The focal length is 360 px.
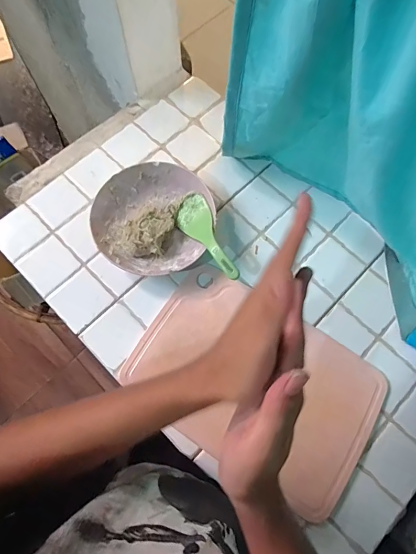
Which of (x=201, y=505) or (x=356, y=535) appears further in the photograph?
(x=356, y=535)

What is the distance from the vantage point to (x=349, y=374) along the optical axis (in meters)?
0.543

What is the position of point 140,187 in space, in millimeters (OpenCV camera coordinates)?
(-116, -154, 619)

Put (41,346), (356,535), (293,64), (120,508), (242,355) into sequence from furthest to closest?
(41,346), (356,535), (293,64), (120,508), (242,355)

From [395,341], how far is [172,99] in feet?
1.943

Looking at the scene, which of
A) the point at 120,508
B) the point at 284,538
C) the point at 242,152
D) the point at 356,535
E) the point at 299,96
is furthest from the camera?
the point at 242,152

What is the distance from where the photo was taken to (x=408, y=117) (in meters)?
0.318

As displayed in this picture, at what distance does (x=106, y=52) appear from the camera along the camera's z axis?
688 mm

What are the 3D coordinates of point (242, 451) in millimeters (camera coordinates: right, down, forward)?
(23, 118, 243)

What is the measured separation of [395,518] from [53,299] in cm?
58.9

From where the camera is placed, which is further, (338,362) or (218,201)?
(218,201)

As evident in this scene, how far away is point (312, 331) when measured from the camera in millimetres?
564

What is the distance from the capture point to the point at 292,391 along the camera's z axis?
0.761 ft

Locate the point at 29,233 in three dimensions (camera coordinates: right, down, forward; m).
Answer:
(-0.300, -0.073, 0.606)

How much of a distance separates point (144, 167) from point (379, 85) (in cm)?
39.2

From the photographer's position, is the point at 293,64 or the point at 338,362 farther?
the point at 338,362

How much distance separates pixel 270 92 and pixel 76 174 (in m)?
0.385

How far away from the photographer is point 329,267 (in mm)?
602

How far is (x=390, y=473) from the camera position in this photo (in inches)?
19.91

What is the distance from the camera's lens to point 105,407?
0.994ft

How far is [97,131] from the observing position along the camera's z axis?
0.686 meters

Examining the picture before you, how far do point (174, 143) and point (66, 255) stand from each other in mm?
288

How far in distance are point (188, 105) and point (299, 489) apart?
2.230 feet
